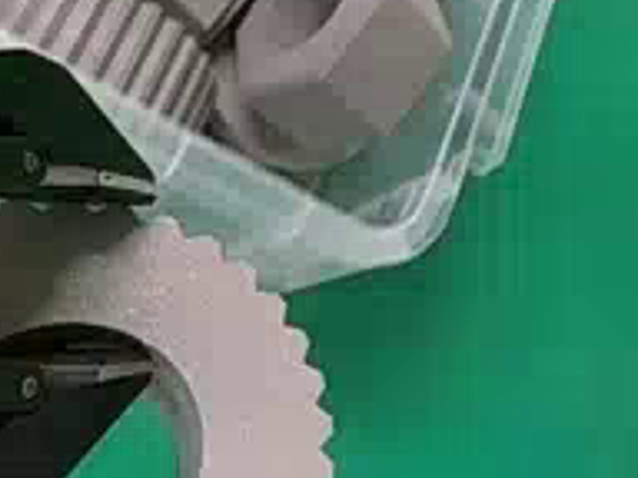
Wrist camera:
the point at [237, 71] or the point at [603, 283] nearer camera: the point at [237, 71]
the point at [556, 257] → the point at [533, 409] length: 10.8 centimetres
nearer of the point at [533, 409] and the point at [443, 194]: the point at [443, 194]
the point at [443, 194] to the point at [237, 71] dist: 11.9 centimetres
the point at [426, 204] distance from lens: 29.0 centimetres
